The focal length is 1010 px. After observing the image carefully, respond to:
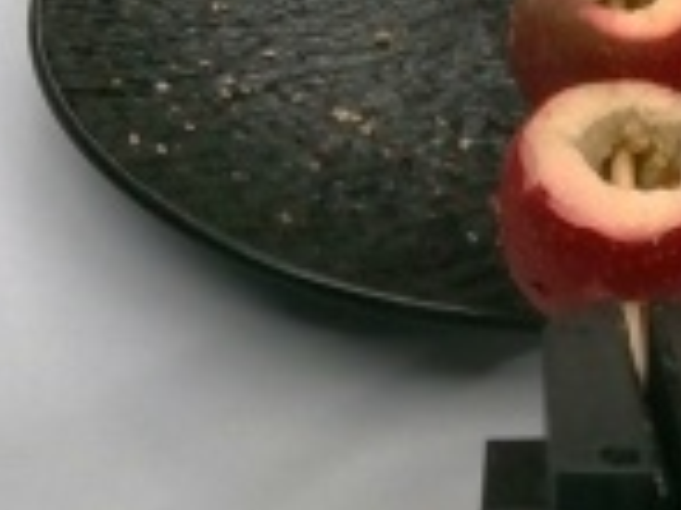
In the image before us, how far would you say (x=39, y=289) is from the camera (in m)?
0.205

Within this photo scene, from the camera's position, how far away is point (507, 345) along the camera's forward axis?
0.627 ft

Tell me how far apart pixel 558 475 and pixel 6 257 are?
6.23 inches

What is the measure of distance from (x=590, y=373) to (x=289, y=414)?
10.0 cm

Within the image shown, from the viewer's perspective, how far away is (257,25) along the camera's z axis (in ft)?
0.806

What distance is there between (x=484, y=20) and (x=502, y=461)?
184 mm

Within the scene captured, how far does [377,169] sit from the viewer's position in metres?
0.211

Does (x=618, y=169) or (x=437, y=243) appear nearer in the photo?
(x=618, y=169)

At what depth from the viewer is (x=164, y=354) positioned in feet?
0.632

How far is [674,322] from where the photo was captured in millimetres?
96

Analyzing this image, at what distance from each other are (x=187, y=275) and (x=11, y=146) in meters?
0.056

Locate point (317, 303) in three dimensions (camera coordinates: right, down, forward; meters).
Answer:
(-0.004, 0.010, 0.200)

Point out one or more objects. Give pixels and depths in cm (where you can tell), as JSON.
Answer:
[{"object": "skewer", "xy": [632, 336]}, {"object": "black plate", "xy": [247, 53], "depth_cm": 23.7}]

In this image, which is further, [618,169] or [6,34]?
[6,34]

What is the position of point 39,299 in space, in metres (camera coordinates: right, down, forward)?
(-0.055, 0.009, 0.203)

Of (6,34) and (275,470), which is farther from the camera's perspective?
(6,34)

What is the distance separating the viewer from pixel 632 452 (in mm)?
77

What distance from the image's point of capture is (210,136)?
0.211 m
